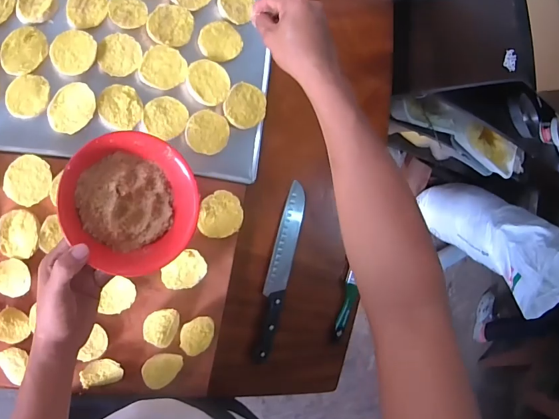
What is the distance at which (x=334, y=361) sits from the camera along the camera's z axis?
0.758 m

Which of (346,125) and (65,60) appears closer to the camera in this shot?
(346,125)

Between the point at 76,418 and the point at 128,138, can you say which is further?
the point at 76,418

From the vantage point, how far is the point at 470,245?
5.200ft

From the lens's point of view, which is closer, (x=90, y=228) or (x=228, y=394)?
(x=90, y=228)

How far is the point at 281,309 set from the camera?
26.82 inches

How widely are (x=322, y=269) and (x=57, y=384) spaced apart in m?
0.479

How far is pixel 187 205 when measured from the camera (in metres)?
0.425

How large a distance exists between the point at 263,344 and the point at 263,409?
1035mm

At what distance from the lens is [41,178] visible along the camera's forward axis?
46.2cm

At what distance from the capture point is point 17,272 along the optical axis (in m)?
0.446

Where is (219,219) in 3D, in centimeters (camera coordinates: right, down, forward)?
(-8.6, 1.4, 58.0)

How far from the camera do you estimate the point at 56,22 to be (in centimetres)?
48.2

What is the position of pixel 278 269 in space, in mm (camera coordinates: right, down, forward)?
(0, 98, 671)

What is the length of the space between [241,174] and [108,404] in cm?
39.7

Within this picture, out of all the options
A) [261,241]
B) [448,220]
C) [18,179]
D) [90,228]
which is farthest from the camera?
[448,220]

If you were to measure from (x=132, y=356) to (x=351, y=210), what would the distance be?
0.383 m

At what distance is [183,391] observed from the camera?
1.879ft

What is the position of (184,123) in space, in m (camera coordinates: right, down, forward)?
(-0.131, -0.123, 0.565)

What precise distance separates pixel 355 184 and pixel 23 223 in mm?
409

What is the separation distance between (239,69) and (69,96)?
10.14 inches

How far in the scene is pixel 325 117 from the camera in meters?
0.403

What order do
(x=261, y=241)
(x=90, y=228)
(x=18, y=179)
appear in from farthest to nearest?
1. (x=261, y=241)
2. (x=18, y=179)
3. (x=90, y=228)
